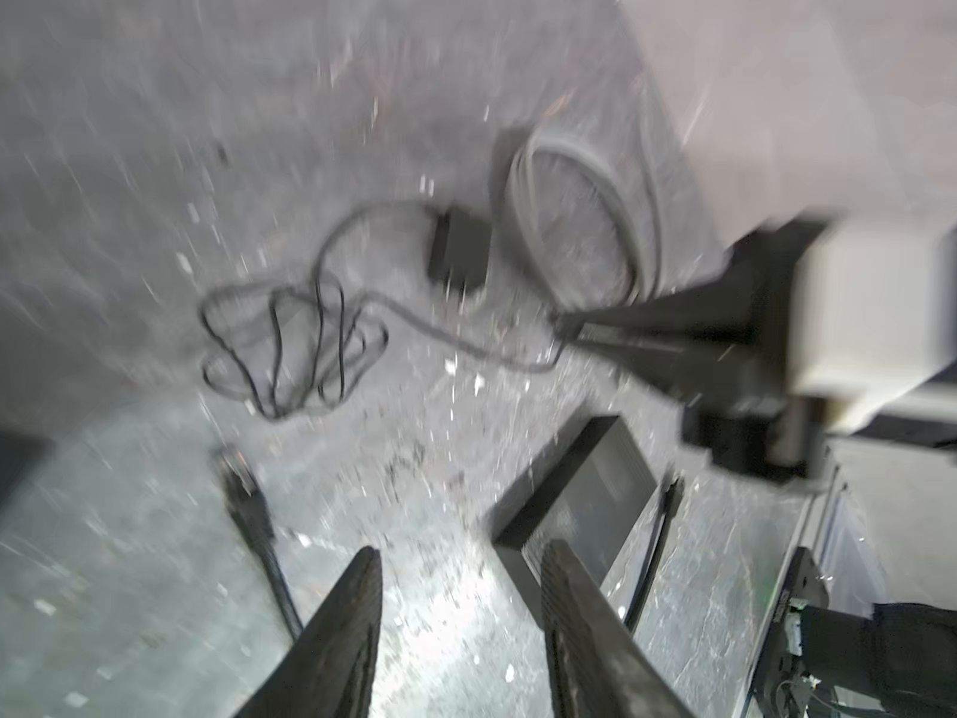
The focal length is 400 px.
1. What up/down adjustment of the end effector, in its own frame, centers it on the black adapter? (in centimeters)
Estimate: 2.1 centimetres up.
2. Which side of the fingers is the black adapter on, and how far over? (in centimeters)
I'd say 0.4 centimetres right.
